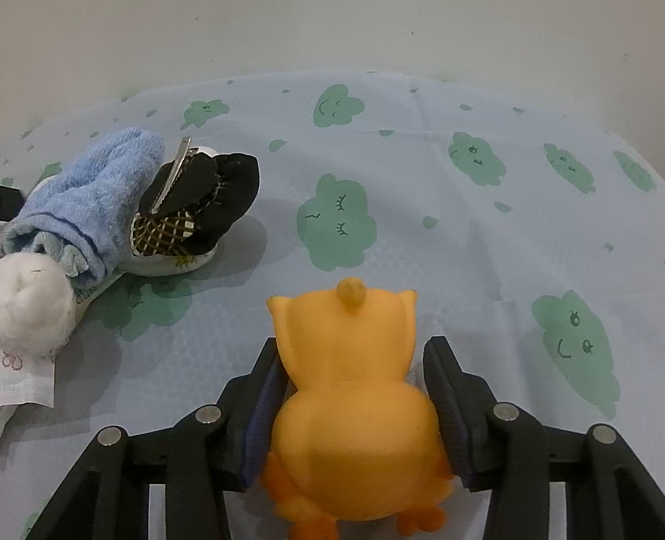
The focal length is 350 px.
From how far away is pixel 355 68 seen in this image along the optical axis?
32.5 cm

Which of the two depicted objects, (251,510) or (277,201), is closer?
(251,510)

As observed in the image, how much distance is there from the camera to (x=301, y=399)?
0.092 meters

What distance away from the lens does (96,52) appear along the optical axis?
0.294 metres

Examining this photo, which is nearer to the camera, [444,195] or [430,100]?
[444,195]

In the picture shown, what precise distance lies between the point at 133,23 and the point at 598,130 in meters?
0.545

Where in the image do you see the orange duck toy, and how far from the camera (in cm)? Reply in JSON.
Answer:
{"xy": [352, 383], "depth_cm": 9.2}

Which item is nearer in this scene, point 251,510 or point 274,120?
point 251,510

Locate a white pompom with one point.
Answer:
(27, 304)

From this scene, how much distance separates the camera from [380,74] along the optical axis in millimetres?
321

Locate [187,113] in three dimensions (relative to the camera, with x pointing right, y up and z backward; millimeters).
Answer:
(-143, 148, -293)

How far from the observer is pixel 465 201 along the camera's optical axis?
0.200 metres

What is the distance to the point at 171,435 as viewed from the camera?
0.228 ft

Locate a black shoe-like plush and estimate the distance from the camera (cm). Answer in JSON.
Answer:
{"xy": [211, 196], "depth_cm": 14.0}

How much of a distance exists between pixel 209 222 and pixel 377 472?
109mm

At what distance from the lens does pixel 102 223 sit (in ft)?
0.417

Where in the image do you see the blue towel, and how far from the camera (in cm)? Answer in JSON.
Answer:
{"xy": [92, 191], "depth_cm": 13.0}

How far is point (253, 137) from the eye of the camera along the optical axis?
0.831 ft

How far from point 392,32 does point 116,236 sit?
31.4 cm

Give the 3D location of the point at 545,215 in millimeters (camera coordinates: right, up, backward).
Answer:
(137, 34, -194)

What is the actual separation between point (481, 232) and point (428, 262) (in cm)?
4.2
